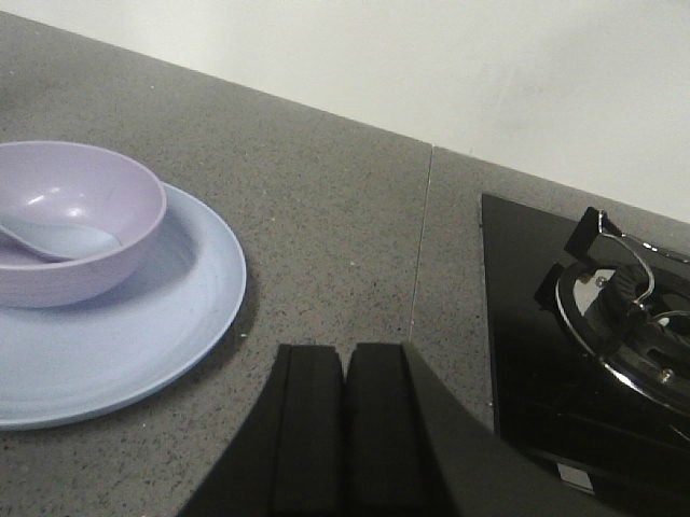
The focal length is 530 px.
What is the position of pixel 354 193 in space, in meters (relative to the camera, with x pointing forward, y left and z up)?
(0.527, -0.010, 0.047)

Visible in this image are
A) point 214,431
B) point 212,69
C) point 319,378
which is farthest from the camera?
point 212,69

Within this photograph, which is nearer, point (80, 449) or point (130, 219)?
point (80, 449)

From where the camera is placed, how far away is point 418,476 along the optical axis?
3.00 inches

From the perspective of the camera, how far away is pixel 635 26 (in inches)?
22.26

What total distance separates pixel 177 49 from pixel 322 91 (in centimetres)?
19.0

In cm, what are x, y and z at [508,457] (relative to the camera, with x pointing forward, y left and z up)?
(7.3, -2.2, -2.9)

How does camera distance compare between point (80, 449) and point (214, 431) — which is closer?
point (80, 449)

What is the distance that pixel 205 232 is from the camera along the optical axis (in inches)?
14.93

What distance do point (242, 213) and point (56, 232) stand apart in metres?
0.141

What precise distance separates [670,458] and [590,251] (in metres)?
0.195

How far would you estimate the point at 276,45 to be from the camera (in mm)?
647

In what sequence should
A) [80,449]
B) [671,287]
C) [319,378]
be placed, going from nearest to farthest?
[319,378] → [80,449] → [671,287]

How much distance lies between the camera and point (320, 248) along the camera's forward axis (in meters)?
0.439

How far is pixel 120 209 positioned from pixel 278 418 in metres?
0.326

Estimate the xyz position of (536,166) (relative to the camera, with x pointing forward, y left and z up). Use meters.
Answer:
(0.665, -0.239, 0.093)

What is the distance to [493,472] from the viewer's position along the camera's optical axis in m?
0.068

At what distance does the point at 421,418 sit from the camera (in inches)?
3.27

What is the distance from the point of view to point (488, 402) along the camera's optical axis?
13.71 inches

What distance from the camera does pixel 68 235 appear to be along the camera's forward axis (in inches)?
14.04

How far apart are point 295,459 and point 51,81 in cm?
60.4

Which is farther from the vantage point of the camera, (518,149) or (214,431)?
(518,149)

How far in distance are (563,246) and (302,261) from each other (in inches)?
10.89
